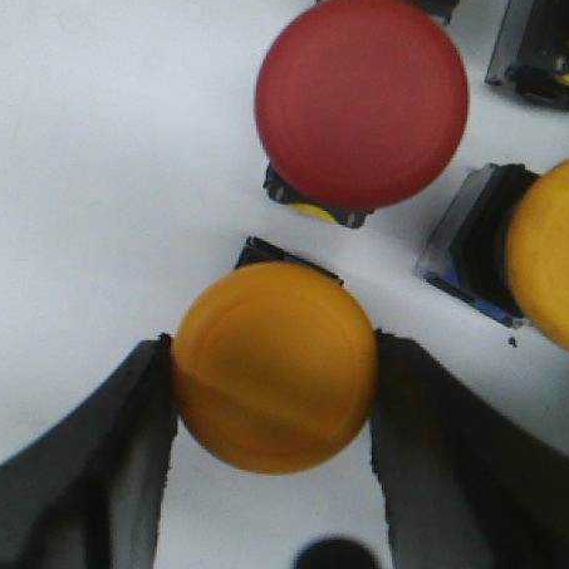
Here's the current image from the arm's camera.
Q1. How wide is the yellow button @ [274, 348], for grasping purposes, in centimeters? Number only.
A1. 3.8

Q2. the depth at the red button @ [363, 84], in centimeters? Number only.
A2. 10.9

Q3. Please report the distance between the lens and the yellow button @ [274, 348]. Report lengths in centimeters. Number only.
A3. 11.1

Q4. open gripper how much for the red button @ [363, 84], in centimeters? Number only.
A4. 3.8

